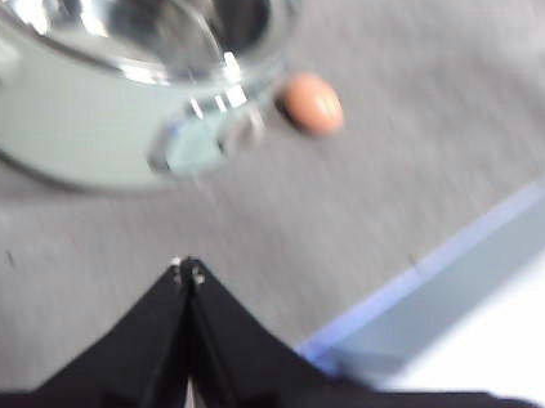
the pot @ (116, 9) lateral displacement relative to the gripper ... 6.1 centimeters left
depth to the brown-orange egg @ (311, 99) ... 53.6 centimeters
forward end effector travel left to the pot @ (116, 9) ... 40.3 centimeters
the pot @ (116, 9) vertical offset from gripper line, end-effector frame ... 1.8 centimeters up
left/right shift for the brown-orange egg @ (311, 99) ... 11.3 centimeters right
